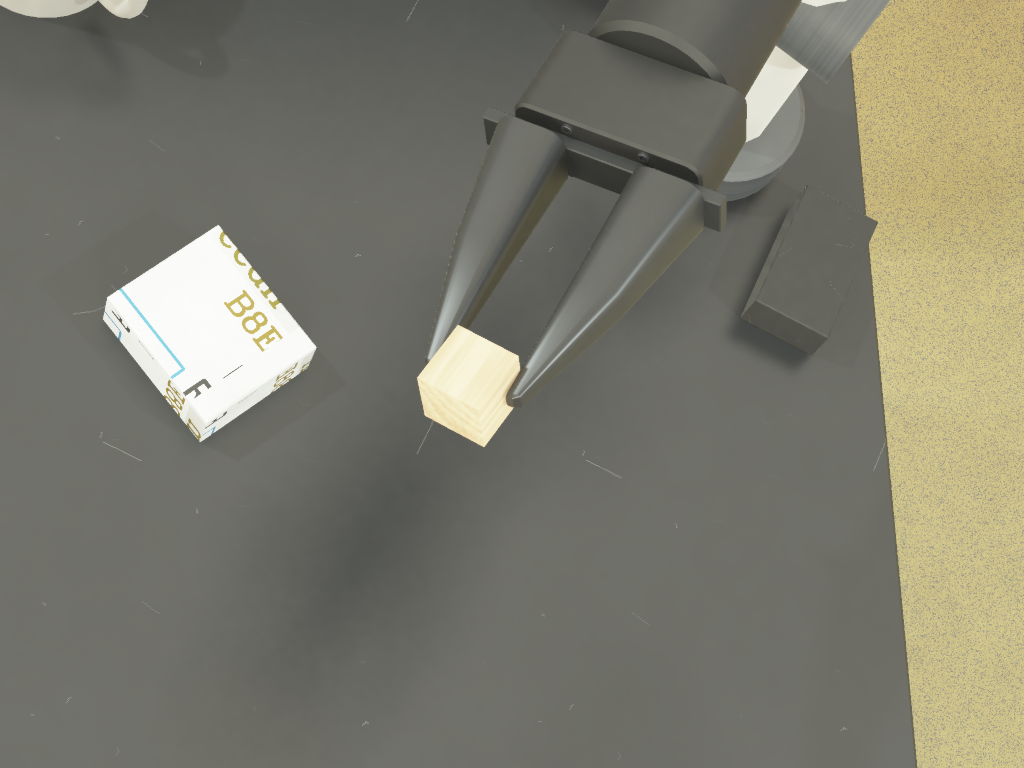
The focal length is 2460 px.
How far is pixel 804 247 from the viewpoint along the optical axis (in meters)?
1.334

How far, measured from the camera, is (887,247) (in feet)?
7.847

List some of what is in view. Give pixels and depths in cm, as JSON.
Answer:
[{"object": "box", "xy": [208, 332], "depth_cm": 123.5}]

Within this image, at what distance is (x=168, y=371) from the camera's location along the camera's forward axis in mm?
1224

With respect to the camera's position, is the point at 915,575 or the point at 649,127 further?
the point at 915,575

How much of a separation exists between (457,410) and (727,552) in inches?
15.46

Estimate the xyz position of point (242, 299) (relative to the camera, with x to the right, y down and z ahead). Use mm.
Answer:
(-136, -43, 1246)

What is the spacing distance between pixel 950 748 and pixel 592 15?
1060mm

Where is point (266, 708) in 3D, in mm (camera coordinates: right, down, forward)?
(-121, 160, 1210)

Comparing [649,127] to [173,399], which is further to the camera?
[173,399]

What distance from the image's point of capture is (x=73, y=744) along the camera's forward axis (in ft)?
3.880

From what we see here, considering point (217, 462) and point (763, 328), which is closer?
point (217, 462)

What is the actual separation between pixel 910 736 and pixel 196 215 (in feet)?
1.515

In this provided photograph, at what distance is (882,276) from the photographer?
2.379m

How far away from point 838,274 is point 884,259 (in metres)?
1.071

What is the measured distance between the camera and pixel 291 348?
124.3cm

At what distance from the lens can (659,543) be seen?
1287 mm

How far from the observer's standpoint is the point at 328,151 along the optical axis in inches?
51.97
